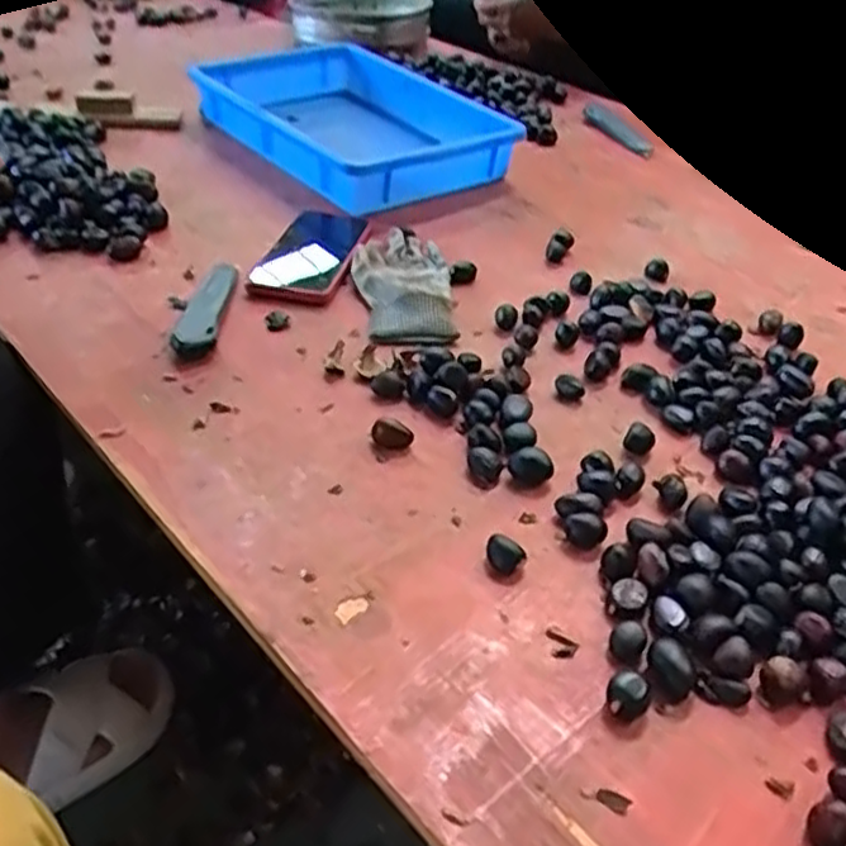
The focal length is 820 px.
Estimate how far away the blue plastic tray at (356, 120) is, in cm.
101.1
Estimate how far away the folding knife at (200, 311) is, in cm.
70.3
